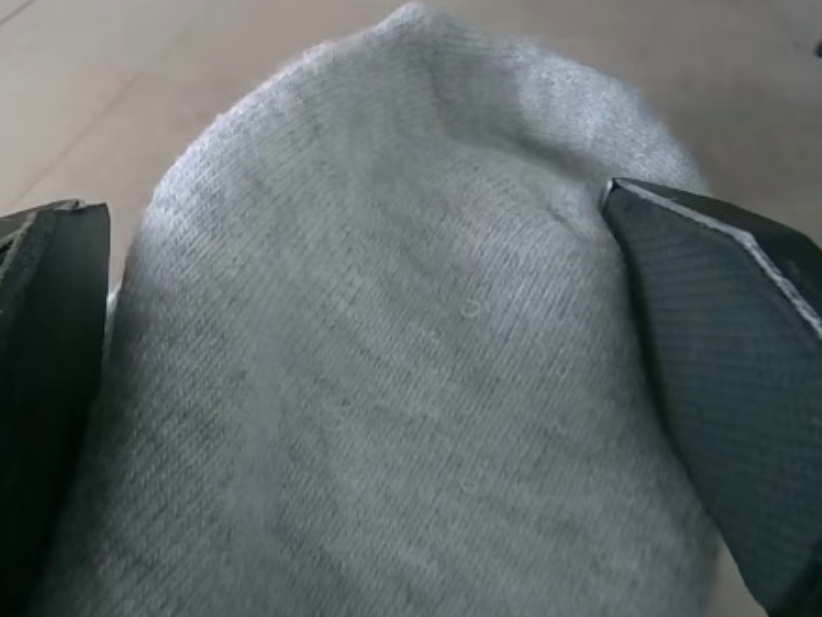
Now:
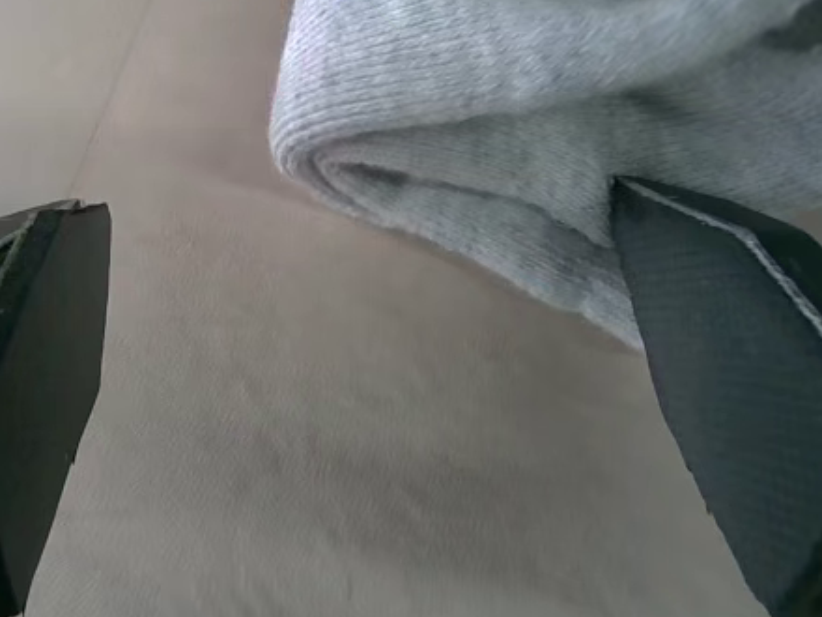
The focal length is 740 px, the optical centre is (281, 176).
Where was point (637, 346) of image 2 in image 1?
moved
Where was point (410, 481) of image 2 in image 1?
out of view
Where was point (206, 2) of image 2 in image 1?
out of view
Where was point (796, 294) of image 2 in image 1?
on the gripper
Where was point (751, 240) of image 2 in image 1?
on the gripper
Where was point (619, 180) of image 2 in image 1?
on the gripper
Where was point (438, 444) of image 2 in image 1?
out of view
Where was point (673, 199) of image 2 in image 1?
on the gripper
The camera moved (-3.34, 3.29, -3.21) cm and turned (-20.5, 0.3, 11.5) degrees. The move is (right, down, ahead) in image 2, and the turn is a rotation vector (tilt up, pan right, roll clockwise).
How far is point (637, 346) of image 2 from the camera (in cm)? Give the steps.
Match in image 1: it moved, so can't triangulate
Depth by eye ~ 9.4 cm
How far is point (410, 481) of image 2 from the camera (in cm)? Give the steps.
Match in image 1: out of view, so can't triangulate
Depth by eye ~ 10.0 cm
